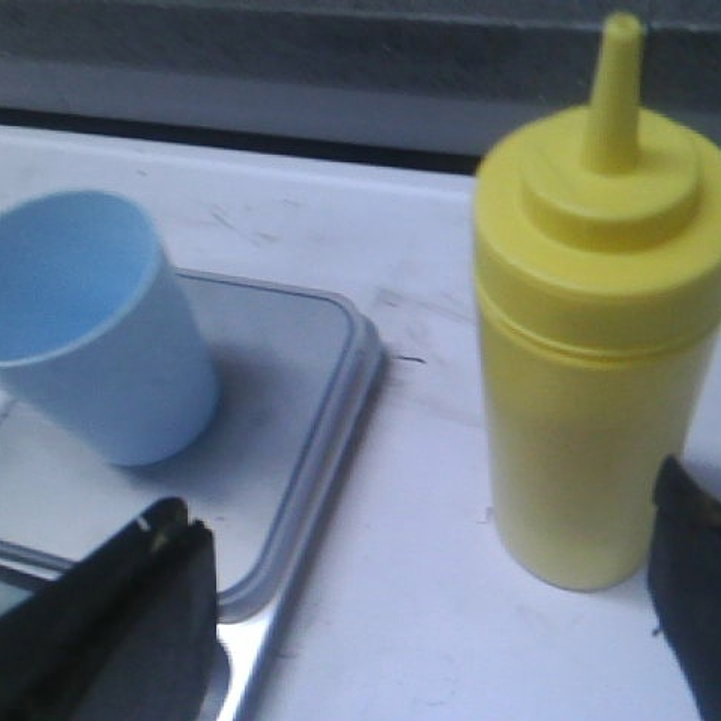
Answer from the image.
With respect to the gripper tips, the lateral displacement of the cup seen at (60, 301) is 13 centimetres left.
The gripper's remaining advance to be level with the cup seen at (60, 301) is 15 centimetres.
